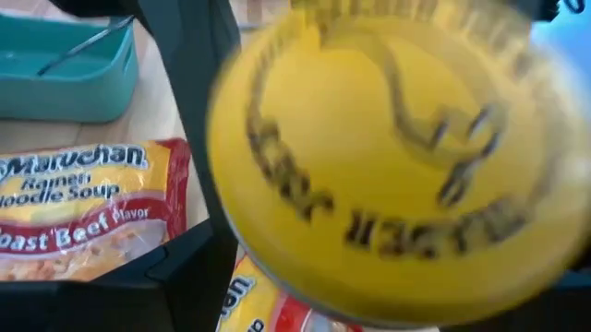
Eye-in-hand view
**Question:** I want to point straight at the yellow lid. In my camera view, up or down?
**Answer:** up

**Question:** What distance is the ramen pack at column 93, row 196 from the camera at, in centimetres? Leave out the unit.
**Answer:** 17.4

**Question:** Lateral shift needed to align the end effector with the ramen pack at column 93, row 196, in centimetres?
**Answer:** 13.0 to the left

